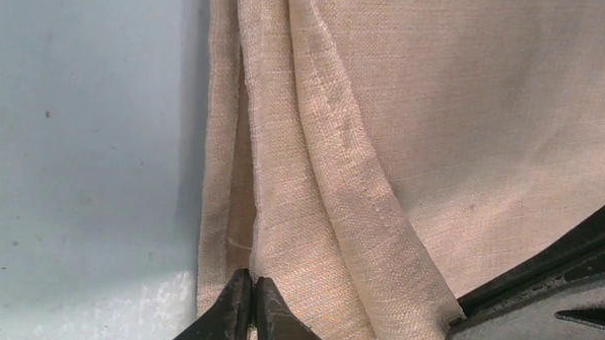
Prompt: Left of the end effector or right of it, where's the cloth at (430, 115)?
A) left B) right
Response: B

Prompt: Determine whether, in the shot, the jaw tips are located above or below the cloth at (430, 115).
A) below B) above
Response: A

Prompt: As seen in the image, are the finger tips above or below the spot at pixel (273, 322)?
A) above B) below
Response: A

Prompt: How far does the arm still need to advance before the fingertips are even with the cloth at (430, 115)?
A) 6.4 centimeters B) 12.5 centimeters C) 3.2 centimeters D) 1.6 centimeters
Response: A

